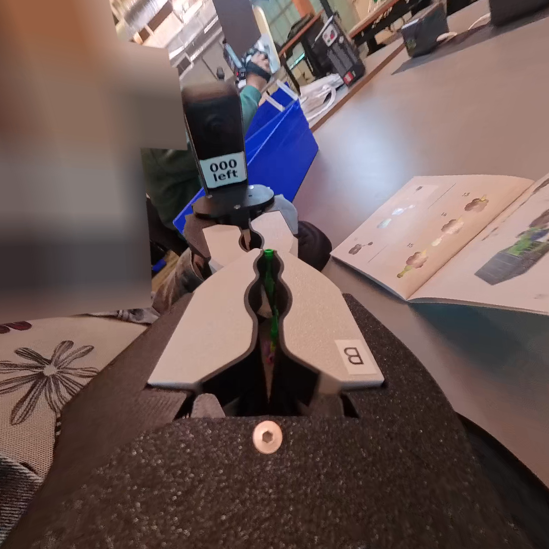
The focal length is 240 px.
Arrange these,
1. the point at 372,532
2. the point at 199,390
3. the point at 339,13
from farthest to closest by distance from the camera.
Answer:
the point at 339,13, the point at 199,390, the point at 372,532

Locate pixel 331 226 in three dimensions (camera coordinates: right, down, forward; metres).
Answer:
(0.068, -0.060, 0.293)

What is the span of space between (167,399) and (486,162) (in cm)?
28.0

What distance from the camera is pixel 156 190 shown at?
3.018 ft

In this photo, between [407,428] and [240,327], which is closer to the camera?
[407,428]

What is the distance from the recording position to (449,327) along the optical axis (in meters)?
0.145

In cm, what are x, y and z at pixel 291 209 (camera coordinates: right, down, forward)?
(1.3, -5.4, 19.6)

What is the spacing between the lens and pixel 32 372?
0.151 meters

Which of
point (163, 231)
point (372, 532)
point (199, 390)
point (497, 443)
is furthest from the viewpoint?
point (163, 231)

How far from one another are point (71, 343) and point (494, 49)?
1.899 ft

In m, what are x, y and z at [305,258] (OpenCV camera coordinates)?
(0.032, -0.018, 0.253)

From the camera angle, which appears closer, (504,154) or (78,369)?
(78,369)

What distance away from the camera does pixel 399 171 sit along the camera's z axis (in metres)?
0.277

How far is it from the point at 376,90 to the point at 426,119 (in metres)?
0.293

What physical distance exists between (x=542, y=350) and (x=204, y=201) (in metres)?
0.234

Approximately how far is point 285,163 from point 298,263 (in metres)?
0.354

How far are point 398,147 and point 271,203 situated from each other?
0.721 feet

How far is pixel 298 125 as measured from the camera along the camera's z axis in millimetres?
460

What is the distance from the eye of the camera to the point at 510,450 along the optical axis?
10.2 centimetres

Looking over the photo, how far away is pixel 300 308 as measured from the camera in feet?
0.291

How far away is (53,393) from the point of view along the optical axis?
14.9 cm

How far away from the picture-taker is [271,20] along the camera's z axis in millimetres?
4847
